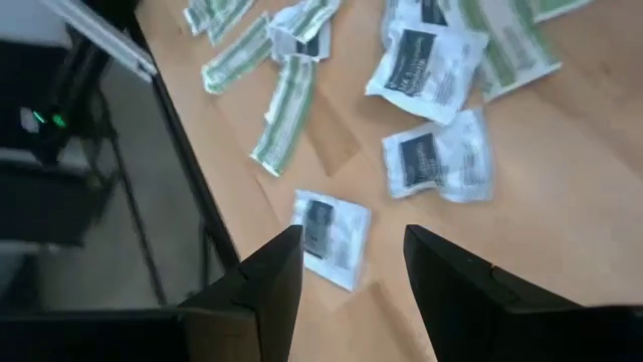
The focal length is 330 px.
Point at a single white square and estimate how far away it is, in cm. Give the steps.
Position in the image: (331, 238)
Opposite edges: (319, 274), (335, 197)
Span in pixels = √((335 - 319)² + (274 - 197)²) = 79 px
True span ≈ 5.1 cm
Depth = focal length · true span / span in pixels = 330 · 5.1 / 79 = 21.3 cm
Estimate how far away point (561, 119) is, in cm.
14.5
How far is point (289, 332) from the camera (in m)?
0.09
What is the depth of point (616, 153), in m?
0.13
